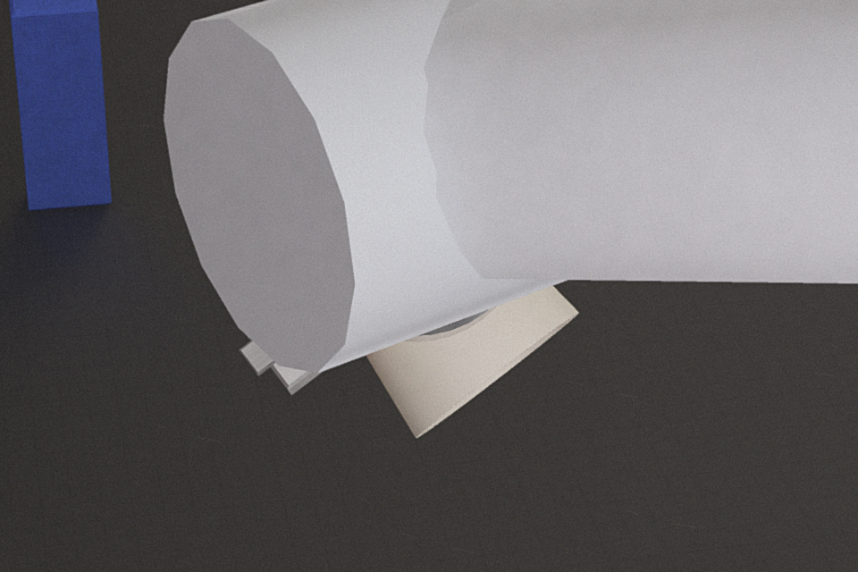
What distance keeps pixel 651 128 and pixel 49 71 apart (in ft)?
7.513

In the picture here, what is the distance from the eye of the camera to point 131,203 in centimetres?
279.9

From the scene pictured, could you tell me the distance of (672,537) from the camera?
2.296 metres

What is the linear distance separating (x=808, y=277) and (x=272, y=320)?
0.132 m

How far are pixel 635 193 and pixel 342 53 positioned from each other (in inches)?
2.95

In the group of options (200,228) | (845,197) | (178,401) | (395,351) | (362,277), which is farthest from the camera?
(178,401)

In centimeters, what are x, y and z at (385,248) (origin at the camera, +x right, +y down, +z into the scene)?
(-0.9, -0.8, 49.4)

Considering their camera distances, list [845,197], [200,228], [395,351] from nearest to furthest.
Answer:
[845,197]
[200,228]
[395,351]

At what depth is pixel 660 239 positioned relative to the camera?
464 mm

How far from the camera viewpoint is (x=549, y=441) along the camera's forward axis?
2422mm

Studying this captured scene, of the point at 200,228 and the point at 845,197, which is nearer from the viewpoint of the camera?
the point at 845,197

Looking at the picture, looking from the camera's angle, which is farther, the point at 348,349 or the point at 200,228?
the point at 200,228

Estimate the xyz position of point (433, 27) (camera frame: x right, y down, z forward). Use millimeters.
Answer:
(1, -55, 507)

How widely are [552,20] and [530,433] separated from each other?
6.431 ft

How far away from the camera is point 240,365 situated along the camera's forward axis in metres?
2.528

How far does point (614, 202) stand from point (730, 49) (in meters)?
0.040

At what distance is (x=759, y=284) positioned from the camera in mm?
2669

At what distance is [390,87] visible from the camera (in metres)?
0.495

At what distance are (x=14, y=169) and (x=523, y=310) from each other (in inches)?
85.37

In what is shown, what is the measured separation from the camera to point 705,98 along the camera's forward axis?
0.445 meters

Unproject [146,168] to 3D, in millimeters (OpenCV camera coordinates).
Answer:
(-337, -140, 2867)

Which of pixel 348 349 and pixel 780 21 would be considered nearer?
pixel 780 21

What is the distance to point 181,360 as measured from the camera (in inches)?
99.73
